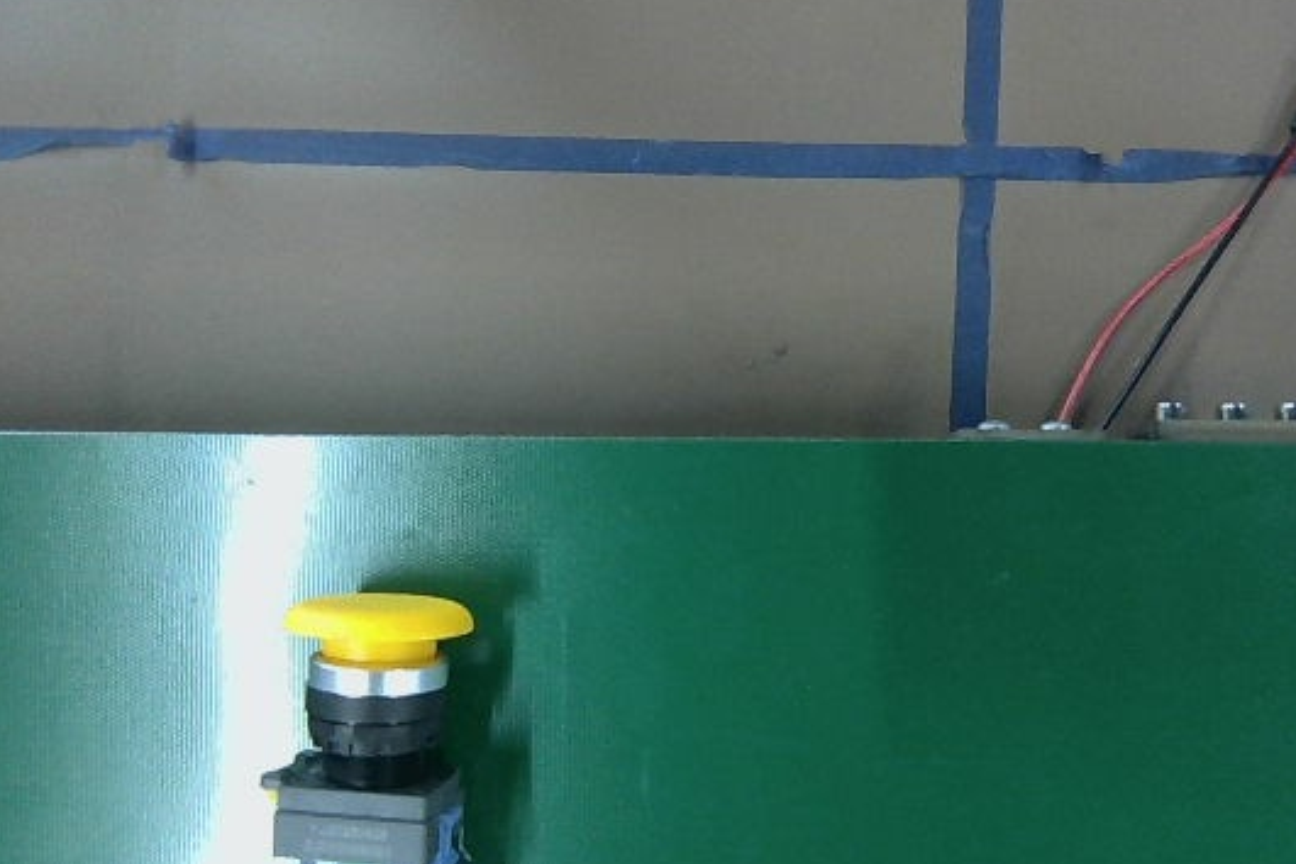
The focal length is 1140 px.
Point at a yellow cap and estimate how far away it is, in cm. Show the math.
Location: (367, 628)
Opposite edges: (289, 629), (472, 629)
Apparent size = 472 - 289 = 183 px
Physical size: about 3.9 cm
Distance = focal length * physical size / apparent size = 1140 * 3.9 / 183 = 24.3 cm
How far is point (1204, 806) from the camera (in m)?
0.261
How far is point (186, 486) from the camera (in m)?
0.268
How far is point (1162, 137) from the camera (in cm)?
33.1
